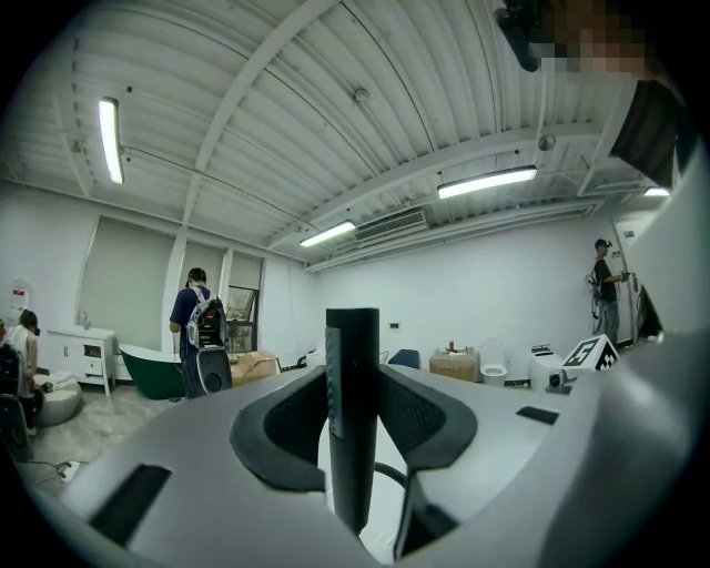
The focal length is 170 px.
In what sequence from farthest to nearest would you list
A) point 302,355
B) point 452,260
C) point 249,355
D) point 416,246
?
point 302,355 → point 416,246 → point 452,260 → point 249,355

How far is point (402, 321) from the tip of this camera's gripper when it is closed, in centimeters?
310.5

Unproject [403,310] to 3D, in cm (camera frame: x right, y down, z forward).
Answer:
(98.5, 45.9, 303.0)

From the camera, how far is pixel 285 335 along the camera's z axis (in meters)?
3.57

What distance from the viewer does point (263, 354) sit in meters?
2.23

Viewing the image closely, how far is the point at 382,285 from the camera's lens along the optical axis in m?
3.37

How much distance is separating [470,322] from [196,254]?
492.0cm

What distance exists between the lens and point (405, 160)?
155.9cm

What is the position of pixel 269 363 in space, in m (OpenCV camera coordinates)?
(-1.113, 1.058, 2.013)

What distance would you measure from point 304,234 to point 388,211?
1.68 meters

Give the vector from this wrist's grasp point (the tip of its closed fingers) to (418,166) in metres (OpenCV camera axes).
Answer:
(0.722, -1.335, 1.383)

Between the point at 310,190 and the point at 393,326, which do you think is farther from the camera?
the point at 393,326

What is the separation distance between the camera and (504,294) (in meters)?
2.07

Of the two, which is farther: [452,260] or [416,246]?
[416,246]

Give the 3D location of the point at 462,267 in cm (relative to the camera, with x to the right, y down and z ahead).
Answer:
(190.9, -30.8, 253.9)

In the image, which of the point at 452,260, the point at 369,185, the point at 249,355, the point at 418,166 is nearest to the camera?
the point at 418,166

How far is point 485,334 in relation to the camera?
84.59 inches

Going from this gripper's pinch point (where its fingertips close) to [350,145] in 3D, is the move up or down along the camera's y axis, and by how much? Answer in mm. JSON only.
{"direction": "up", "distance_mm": 1477}

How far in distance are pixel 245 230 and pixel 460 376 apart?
13.906 feet

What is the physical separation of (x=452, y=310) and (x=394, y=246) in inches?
59.08

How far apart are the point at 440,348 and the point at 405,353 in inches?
39.03

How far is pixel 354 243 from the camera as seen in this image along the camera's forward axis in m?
3.41

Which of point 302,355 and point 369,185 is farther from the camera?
point 302,355

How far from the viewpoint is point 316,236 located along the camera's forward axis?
2659 mm

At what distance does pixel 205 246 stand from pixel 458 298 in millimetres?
4667

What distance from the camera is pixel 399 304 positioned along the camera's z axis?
3085mm

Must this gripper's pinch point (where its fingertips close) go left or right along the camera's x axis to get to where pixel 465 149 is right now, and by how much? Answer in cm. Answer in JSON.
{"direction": "right", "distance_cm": 114.4}
